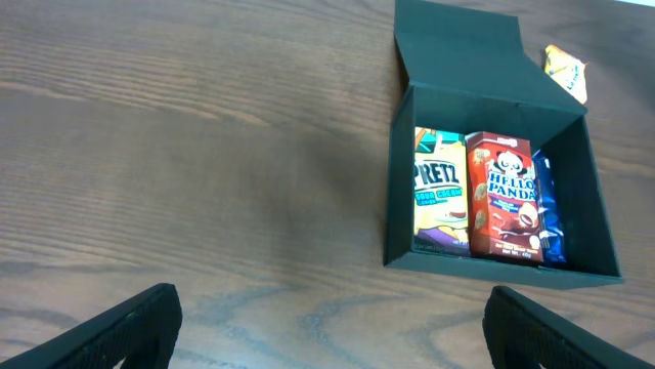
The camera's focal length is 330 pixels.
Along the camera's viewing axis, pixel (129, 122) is 15.3 inches out.
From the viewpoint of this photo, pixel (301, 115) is 16.3 inches away.
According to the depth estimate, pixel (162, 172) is 14.5 inches from the camera.
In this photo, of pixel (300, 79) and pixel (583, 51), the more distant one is pixel (583, 51).
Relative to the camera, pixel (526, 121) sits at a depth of 15.0 inches.
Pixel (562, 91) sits 15.5 inches from the camera.
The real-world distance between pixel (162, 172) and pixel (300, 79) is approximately 8.1 inches.
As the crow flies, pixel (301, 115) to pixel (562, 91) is 12.4 inches.
